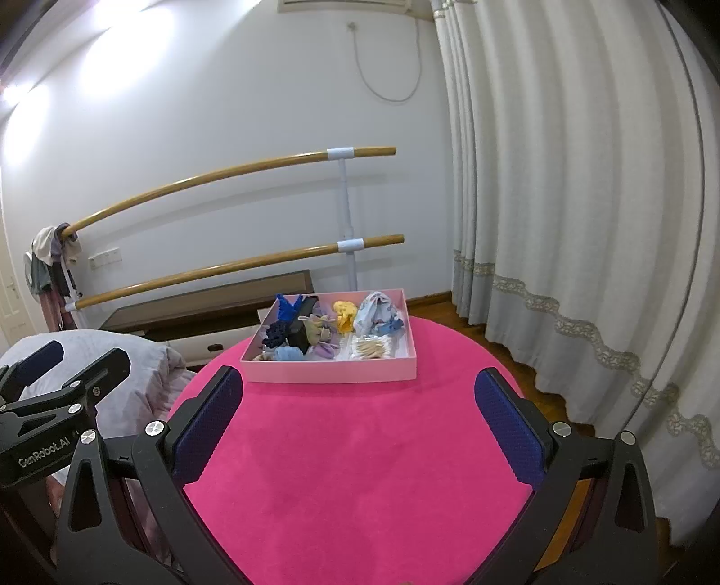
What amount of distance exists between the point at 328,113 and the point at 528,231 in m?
1.277

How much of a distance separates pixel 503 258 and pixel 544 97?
2.772 feet

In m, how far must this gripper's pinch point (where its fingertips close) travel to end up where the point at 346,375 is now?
0.315

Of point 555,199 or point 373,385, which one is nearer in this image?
point 373,385

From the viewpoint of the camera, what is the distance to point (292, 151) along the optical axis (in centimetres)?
145.2

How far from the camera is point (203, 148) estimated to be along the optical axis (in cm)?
129.7

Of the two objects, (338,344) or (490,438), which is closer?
(490,438)

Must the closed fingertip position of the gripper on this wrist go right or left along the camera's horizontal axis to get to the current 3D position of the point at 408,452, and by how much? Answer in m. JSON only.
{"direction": "right", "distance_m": 0.064}

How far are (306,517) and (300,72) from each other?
186.4 centimetres

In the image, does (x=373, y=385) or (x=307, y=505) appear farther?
(x=373, y=385)

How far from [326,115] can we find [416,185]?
73.9cm

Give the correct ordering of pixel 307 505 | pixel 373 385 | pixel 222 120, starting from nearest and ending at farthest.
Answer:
pixel 307 505, pixel 373 385, pixel 222 120

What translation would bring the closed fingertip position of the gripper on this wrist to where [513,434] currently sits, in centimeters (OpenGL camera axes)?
(5.4, -1.4, 5.2)

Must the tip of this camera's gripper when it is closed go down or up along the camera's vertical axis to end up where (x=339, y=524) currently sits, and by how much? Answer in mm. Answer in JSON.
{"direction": "down", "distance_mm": 215}

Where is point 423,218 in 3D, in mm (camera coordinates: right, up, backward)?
(455, 499, -1823)

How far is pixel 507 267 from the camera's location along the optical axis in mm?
1300

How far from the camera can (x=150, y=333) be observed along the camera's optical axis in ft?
4.437

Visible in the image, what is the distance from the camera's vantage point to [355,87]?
1356 mm

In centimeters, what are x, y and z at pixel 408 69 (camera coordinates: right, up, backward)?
(33.1, 142.8, -135.2)

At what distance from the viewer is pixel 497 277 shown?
136.7 cm

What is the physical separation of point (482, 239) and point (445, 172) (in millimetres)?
598

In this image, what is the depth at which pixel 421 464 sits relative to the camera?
287 mm

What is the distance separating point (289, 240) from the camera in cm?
167.2

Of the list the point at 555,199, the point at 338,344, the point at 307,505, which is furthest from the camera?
the point at 555,199

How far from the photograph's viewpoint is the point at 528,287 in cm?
118.7

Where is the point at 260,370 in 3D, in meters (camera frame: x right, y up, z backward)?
(-0.163, -0.134, -0.436)

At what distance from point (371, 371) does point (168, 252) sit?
1.682 meters
